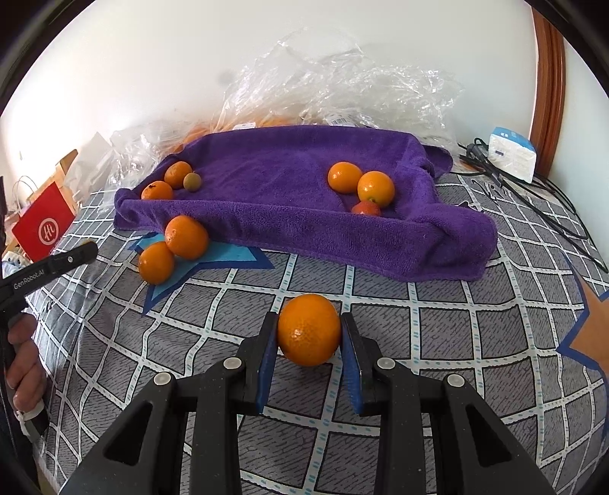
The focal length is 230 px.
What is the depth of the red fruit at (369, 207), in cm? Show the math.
Real size: about 2.0 cm
Edge pixels: (354, 206), (380, 209)
Size in pixels = sqrt((380 - 354)^2 + (209 - 206)^2) = 26 px
Distance = focal length * real size / size in pixels = 230 * 2.0 / 26 = 17.7 cm
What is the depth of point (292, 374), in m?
0.11
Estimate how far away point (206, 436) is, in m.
0.04
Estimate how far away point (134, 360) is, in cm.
11.8
